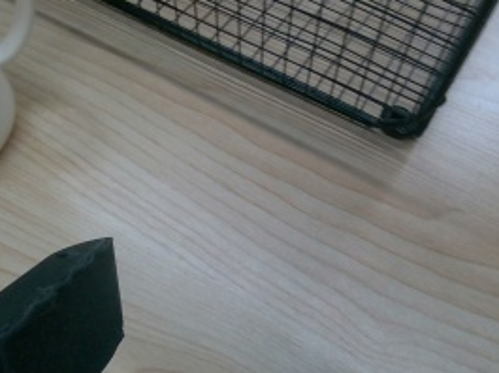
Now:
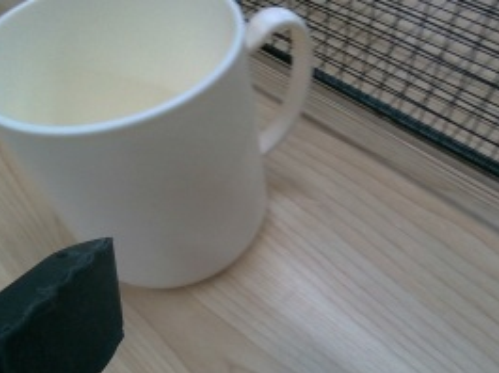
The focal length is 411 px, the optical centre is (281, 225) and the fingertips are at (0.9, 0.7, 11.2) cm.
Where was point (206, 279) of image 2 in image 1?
out of view
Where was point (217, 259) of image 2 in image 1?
out of view
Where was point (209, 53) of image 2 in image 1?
out of view
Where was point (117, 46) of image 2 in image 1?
out of view
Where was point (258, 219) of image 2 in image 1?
[6, 127]
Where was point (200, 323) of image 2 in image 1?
out of view
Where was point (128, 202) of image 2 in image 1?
out of view
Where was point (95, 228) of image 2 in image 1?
out of view
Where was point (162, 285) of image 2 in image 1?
out of view
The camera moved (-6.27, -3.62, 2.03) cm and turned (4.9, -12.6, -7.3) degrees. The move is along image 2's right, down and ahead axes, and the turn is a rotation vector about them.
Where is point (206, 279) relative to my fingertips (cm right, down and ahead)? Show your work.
Match in image 1: out of view, so can't triangulate
Depth by eye ≈ 17.6 cm
Right of the camera = (x − centre x) × depth ÷ focal length = (206 − 281) × 17.6 ÷ 411 = -3.2 cm
Down from the camera = (y − centre y) × depth ÷ focal length = (279 − 225) × 17.6 ÷ 411 = 2.3 cm
Offset = (right, down, depth) − fingertips = (-3.2, 2.3, 17.6) − (0.9, 0.7, 11.2) = (-4.1, 1.6, 6.4) cm
Would the fingertips close on that exact spot? no
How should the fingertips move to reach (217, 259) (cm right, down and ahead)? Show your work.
Match in image 1: out of view, so can't triangulate
Depth by eye ≈ 16.4 cm
Right of the camera = (x − centre x) × depth ÷ focal length = (217 − 281) × 16.4 ÷ 411 = -2.6 cm
Down from the camera = (y − centre y) × depth ÷ focal length = (259 − 225) × 16.4 ÷ 411 = 1.4 cm
Offset = (right, down, depth) − fingertips = (-2.6, 1.4, 16.4) − (0.9, 0.7, 11.2) = (-3.5, 0.7, 5.2) cm
Would the fingertips close on that exact spot? no
